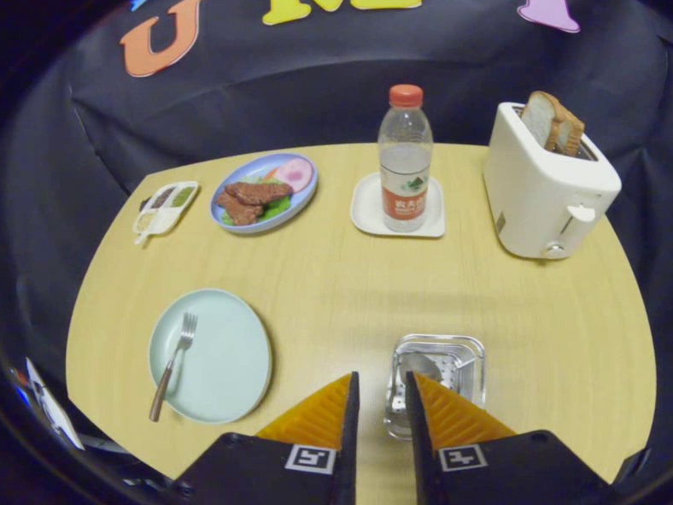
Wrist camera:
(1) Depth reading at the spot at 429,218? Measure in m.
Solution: 0.385
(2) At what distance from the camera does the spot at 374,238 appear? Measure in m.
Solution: 0.392
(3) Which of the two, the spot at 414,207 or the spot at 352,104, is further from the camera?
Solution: spot at 352,104
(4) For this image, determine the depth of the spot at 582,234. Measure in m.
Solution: 0.239
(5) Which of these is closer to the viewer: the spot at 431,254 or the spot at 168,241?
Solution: spot at 431,254
